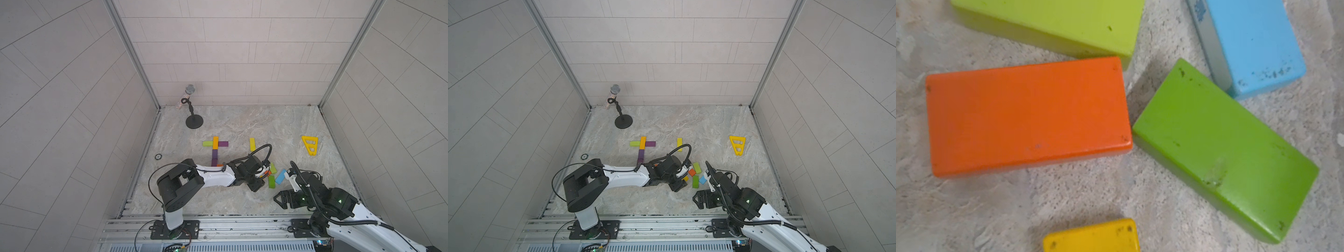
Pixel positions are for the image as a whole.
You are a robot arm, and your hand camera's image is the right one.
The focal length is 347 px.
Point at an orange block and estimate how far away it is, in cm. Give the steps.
Position in the image: (1026, 116)
Opposite edges: (928, 127), (1126, 107)
Apparent size = √((1126 − 928)² + (127 − 107)²) = 199 px
Actual size ≈ 5.6 cm
Distance = focal length × actual size / apparent size = 347 × 5.6 / 199 = 9.8 cm
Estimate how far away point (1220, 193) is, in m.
0.11
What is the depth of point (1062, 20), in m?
0.11
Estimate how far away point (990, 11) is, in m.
0.10
